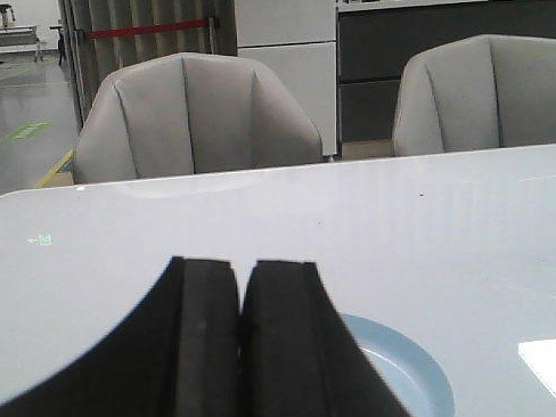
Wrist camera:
camera depth of the plate @ (414, 376):
16.5 in
the spot at (170, 309)-the spot at (123, 112) closer to camera:
the spot at (170, 309)
the spot at (270, 323)–the spot at (170, 309) distance:
0.7 in
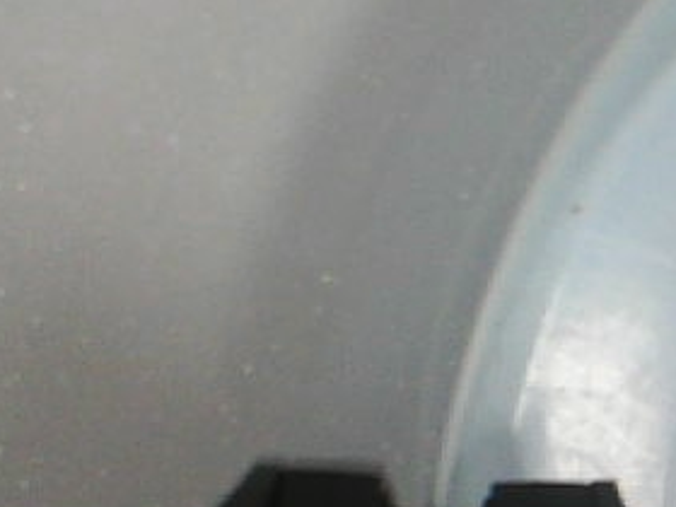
camera depth of the spot at (153, 237):
4.7 in
the spot at (158, 435)–the spot at (206, 269) distance:
0.7 in
